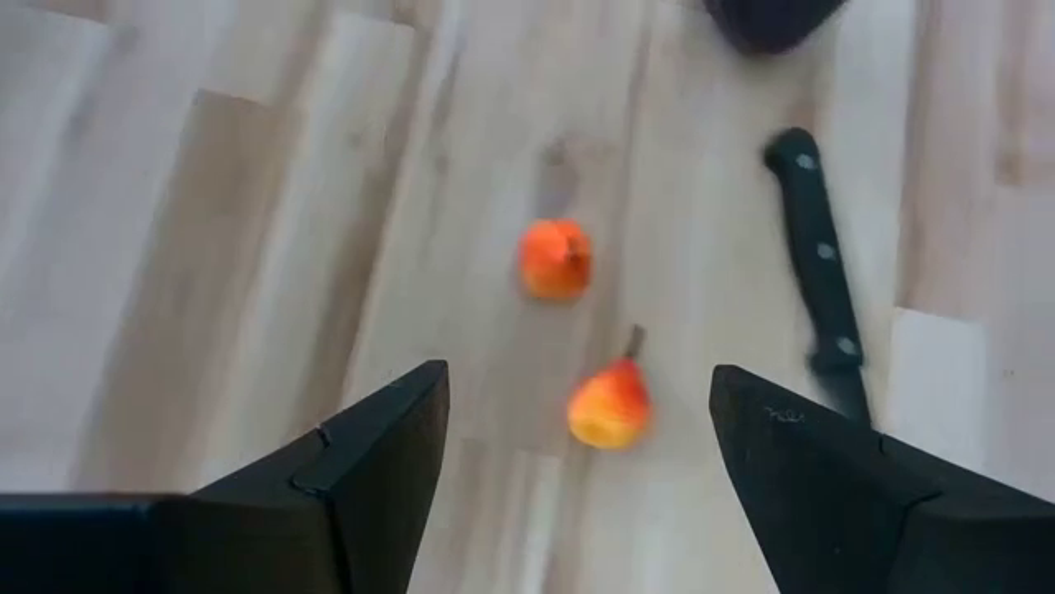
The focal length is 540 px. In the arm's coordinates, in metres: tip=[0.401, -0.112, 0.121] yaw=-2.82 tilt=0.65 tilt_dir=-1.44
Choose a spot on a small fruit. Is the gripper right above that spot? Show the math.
Small fruit: at (610, 410)
Where the gripper would land: (519, 425)
Gap right in the picture ~ 0.029 m
Gap up in the picture ~ 0.004 m
Picture right, in the arm's axes = (cos(yaw), sin(yaw)) = (cos(-2.82), sin(-2.82)) = (-0.949, -0.316)
Picture up, in the arm's axes = (-sin(yaw), cos(yaw)) = (0.316, -0.949)
Move = gap right * picture right + gap up * picture up = 0.029 * (-0.949, -0.316) + 0.004 * (0.316, -0.949) = (-0.026, -0.013) m
New position = tip + move = (0.401, -0.112) + (-0.026, -0.013) = (0.375, -0.125) m
Distance to move = sqrt((-0.026)**2 + (-0.013)**2) = 0.029 m
Lined up (within 0.02 m)? 0.029 >= 0.02, so no
